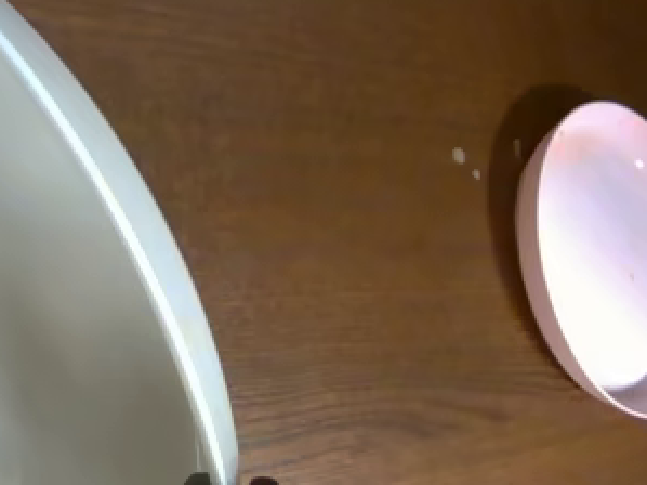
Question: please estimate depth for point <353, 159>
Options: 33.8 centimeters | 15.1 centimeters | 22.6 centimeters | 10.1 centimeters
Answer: 33.8 centimeters

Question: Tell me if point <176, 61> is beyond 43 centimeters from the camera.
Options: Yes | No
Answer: No

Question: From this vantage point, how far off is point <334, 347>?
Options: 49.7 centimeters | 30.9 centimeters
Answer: 30.9 centimeters

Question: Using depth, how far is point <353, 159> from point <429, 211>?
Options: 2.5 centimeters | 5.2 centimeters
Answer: 5.2 centimeters

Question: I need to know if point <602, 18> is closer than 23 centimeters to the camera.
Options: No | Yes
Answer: No

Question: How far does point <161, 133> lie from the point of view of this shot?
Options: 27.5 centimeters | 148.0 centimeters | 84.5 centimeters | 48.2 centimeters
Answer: 27.5 centimeters

